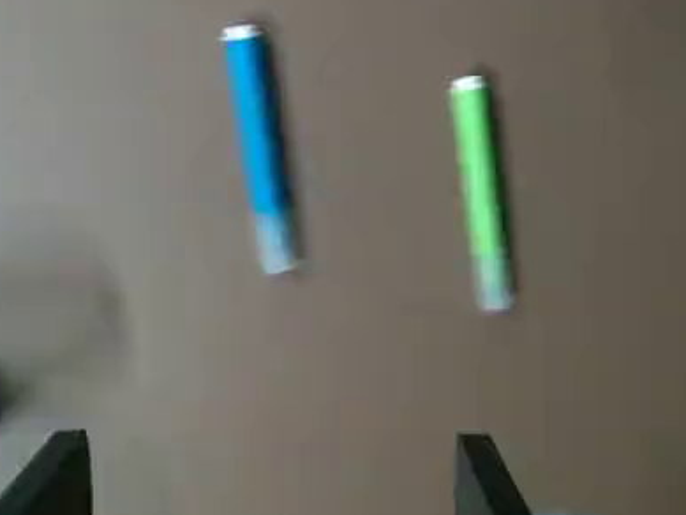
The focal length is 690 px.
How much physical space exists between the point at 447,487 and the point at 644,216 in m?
0.203

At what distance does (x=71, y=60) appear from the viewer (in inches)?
13.81

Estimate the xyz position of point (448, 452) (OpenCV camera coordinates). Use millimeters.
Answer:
(64, 119, 431)

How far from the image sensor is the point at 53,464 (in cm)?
12.5

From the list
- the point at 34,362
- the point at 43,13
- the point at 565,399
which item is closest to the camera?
the point at 43,13

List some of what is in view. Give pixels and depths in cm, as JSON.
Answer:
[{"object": "markers", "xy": [261, 149], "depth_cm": 36.5}]

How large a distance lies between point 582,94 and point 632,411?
19.8 centimetres

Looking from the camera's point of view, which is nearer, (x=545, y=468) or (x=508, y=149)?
(x=508, y=149)

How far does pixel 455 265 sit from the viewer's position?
0.399 m

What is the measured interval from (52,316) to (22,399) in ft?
0.185

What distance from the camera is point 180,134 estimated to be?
0.366m

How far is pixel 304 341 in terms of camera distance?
405mm

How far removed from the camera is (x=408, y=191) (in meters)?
0.385

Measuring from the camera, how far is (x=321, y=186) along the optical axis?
0.380 metres

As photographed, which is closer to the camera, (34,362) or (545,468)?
(34,362)

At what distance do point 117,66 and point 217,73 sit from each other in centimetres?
5.4

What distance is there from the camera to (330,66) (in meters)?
0.362

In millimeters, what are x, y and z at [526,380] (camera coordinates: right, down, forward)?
(110, 73, 422)
